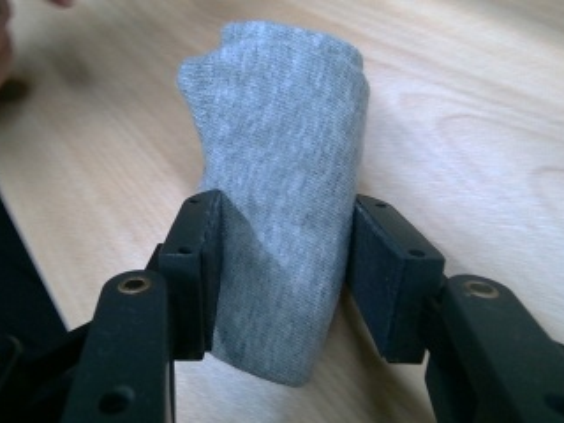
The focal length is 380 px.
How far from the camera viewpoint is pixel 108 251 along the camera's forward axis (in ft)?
0.455

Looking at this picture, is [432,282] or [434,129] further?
[434,129]

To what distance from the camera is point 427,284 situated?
0.070 m

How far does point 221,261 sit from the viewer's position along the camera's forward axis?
0.084 m

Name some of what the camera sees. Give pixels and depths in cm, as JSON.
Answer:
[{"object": "rolled grey sock", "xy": [279, 177], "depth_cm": 8.3}]

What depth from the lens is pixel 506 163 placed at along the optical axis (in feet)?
0.375

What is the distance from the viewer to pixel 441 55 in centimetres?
13.3

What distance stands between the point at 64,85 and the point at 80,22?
0.043 m

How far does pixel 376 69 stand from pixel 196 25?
0.087 metres

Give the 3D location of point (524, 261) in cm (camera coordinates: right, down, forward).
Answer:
(6.2, 1.3, 10.4)

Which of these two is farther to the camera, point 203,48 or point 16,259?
point 16,259

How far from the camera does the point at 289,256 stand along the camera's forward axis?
81 mm

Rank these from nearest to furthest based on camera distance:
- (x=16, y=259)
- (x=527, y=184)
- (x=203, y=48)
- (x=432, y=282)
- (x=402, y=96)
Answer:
(x=432, y=282) → (x=527, y=184) → (x=402, y=96) → (x=203, y=48) → (x=16, y=259)

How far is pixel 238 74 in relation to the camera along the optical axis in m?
0.086

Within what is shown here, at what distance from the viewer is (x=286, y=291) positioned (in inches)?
3.19

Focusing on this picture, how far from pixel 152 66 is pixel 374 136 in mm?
106

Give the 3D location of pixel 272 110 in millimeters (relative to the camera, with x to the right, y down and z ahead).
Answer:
(-2, -22, 84)
